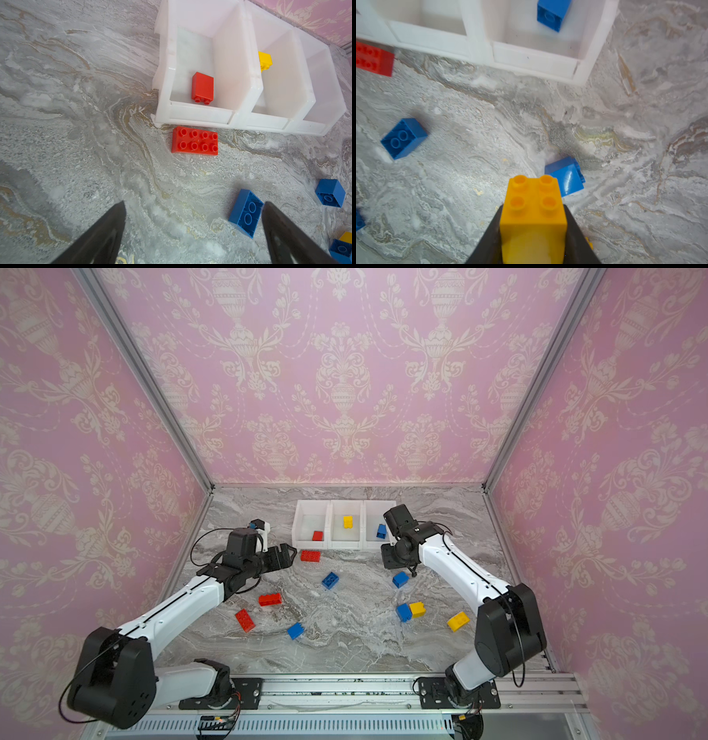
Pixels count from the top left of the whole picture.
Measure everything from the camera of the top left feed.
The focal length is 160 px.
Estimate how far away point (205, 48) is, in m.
0.290
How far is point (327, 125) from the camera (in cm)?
32.6
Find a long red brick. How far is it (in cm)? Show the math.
Pixel: (194, 140)
Edges: (171, 139), (217, 143)
Apparent span = sqrt((217 - 171)^2 + (143 - 139)^2) = 46 px
True span: about 6.7 cm
Distance from the camera = focal length * true span / apparent span = 160 * 6.7 / 46 = 23.3 cm
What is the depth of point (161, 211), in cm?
19.5
